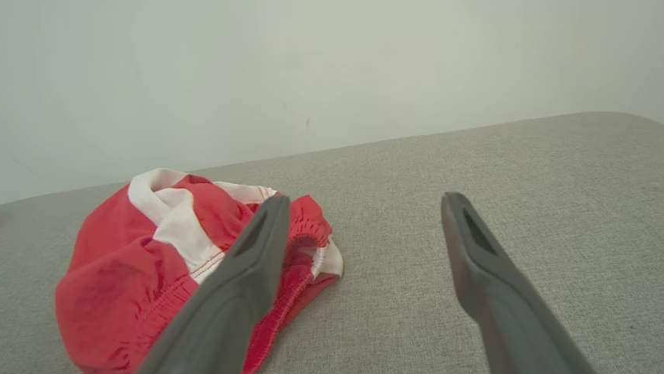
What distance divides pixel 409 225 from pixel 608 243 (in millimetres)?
150

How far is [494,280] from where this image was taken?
7.7 cm

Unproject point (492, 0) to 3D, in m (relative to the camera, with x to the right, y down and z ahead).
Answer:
(0.255, -0.299, 0.580)

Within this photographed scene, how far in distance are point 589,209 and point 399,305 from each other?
0.594 feet

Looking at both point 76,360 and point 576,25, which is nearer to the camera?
point 76,360

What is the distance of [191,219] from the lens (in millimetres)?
226

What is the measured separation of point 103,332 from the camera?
0.694 ft

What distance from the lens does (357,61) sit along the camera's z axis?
2.123 ft

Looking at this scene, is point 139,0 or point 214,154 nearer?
point 139,0

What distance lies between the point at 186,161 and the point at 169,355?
742 mm

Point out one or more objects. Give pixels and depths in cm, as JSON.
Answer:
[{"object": "garment", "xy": [155, 275], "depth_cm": 21.9}]

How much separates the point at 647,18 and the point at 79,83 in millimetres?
980

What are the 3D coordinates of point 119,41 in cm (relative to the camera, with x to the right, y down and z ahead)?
(-35.8, -24.6, 68.4)

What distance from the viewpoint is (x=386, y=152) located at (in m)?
0.467

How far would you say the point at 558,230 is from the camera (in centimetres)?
27.3

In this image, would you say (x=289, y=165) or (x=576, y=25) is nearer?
(x=289, y=165)

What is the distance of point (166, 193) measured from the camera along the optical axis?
24.9 cm

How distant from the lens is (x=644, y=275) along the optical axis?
0.222 m
